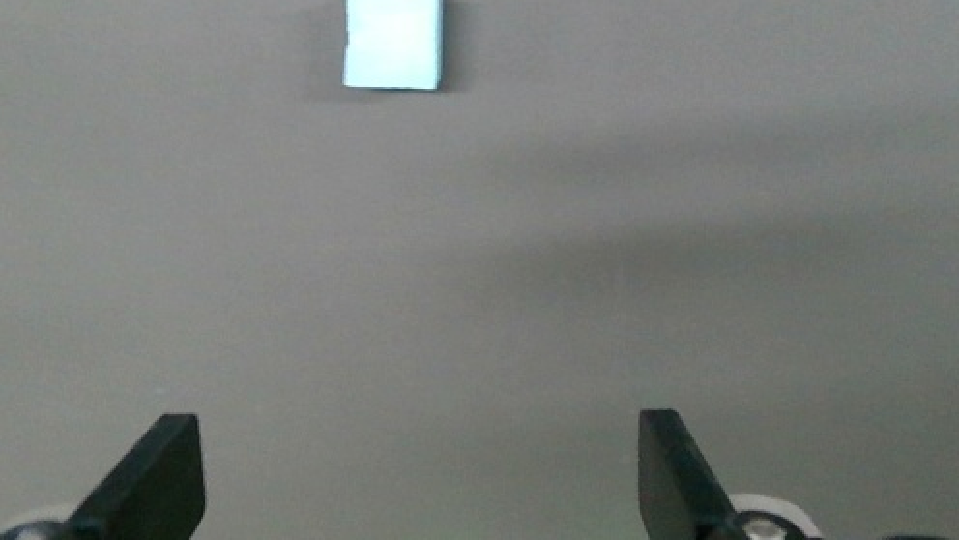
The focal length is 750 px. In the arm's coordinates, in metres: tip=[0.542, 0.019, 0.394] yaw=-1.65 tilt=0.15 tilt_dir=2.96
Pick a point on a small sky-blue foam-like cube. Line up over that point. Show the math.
Small sky-blue foam-like cube: at (393, 24)
Spot straight below the gripper: (464, 135)
Error right in the image ≈ -0.045 m
Error up in the image ≈ 0.083 m
Image right, in the arm's axes = (cos(yaw), sin(yaw)) = (cos(-1.65), sin(-1.65)) = (-0.079, -0.997)
Image up, in the arm's axes = (-sin(yaw), cos(yaw)) = (0.997, -0.079)
Move = error right × image right + error up × image up = -0.045 × (-0.079, -0.997) + 0.083 × (0.997, -0.079) = (0.086, 0.038) m
Goal = tip + move = (0.542, 0.019) + (0.086, 0.038) = (0.628, 0.057) m
Length of the move = √(0.086² + 0.038²) = 0.094 m
Lined up already (within 0.02 m)? 0.094 ≥ 0.02, so no
